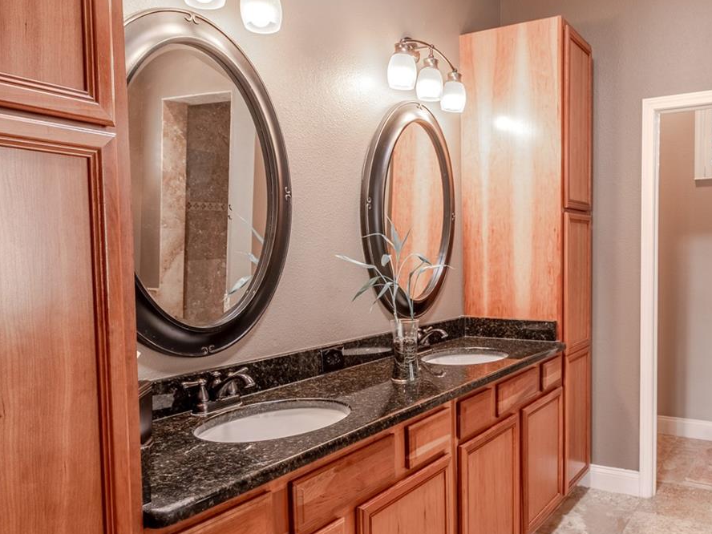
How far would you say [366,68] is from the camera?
8.02ft

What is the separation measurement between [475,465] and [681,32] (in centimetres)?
249

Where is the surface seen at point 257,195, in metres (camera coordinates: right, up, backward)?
(-0.31, 0.24, -1.99)

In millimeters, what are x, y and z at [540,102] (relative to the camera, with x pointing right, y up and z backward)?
(926, 818, -2792)

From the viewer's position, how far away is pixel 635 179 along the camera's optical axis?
3.02 meters

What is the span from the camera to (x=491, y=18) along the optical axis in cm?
339

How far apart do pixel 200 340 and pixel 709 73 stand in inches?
109

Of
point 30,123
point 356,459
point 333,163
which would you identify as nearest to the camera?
point 30,123

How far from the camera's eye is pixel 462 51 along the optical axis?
3068 mm

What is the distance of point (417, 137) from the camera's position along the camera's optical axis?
2722 mm

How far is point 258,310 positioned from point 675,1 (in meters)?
2.69

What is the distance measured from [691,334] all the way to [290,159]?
3.32 m

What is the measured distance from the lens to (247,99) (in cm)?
195

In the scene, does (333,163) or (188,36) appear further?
(333,163)

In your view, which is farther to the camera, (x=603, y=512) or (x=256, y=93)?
(x=603, y=512)

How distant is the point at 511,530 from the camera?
89.3 inches

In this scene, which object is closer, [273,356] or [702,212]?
[273,356]

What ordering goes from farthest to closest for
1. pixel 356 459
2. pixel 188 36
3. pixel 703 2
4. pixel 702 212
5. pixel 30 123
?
1. pixel 702 212
2. pixel 703 2
3. pixel 188 36
4. pixel 356 459
5. pixel 30 123

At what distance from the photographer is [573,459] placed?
9.54ft

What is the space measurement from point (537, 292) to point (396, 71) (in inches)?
49.7

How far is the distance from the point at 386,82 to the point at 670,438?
329 cm

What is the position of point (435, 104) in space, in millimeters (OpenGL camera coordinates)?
(410, 808, -2873)

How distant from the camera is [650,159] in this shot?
2.98 metres
